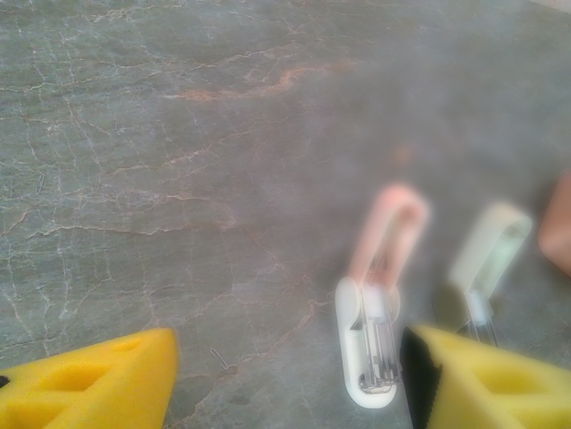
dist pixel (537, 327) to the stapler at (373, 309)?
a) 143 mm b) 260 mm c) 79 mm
a)
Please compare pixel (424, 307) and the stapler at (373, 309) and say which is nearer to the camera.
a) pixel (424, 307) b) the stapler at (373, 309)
b)
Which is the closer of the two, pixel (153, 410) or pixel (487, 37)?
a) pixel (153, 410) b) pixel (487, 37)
a)
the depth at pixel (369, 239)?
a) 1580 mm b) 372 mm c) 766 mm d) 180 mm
d)
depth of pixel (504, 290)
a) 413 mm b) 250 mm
b)
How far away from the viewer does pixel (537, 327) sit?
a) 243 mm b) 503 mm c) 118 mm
a)
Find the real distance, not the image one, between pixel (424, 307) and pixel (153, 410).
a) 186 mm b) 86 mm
a)
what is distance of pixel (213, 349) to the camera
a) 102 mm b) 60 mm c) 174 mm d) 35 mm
c)
